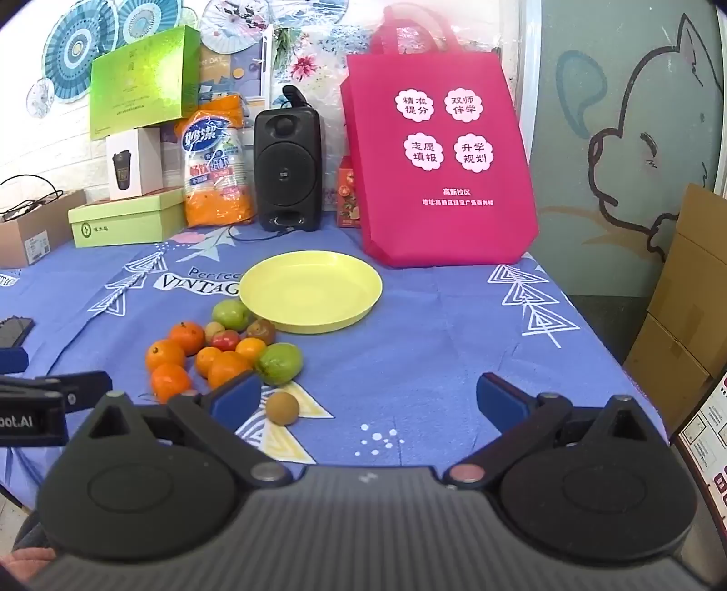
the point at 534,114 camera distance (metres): 0.619
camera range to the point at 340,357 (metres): 0.344
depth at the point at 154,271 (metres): 0.493
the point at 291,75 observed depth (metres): 0.606
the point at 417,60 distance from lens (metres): 0.540
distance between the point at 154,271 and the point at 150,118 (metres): 0.356
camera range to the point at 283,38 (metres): 0.560
